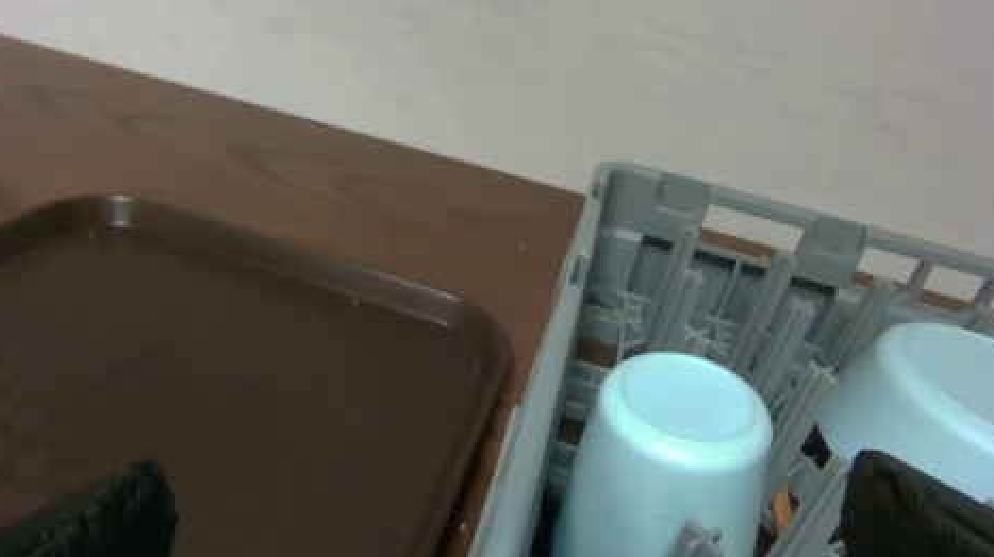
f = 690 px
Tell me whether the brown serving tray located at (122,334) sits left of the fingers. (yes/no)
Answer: Yes.
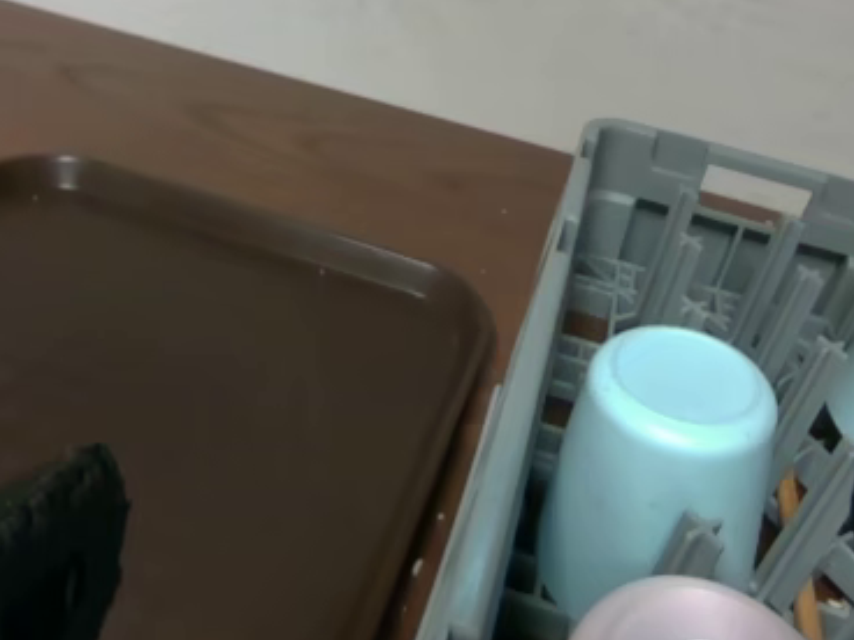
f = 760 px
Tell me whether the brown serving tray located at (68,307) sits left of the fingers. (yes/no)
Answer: Yes.
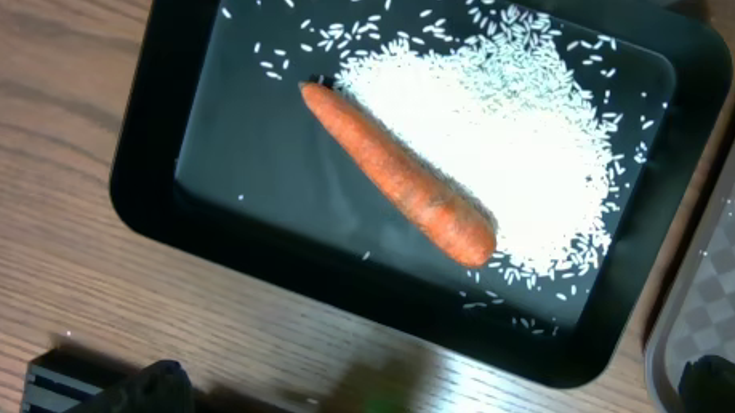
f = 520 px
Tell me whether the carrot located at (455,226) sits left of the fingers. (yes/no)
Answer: No.
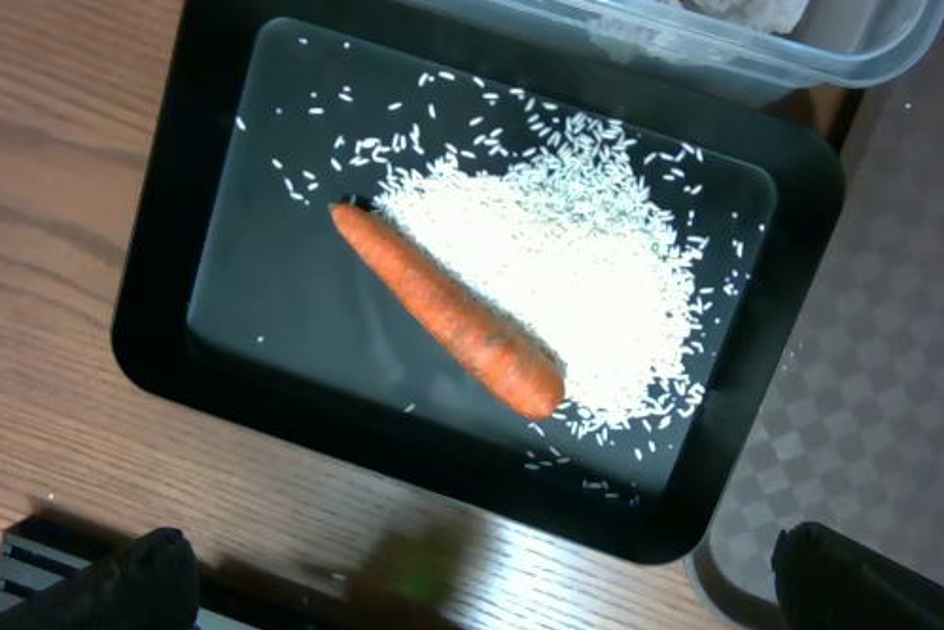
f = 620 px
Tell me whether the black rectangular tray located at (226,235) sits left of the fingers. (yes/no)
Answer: Yes.
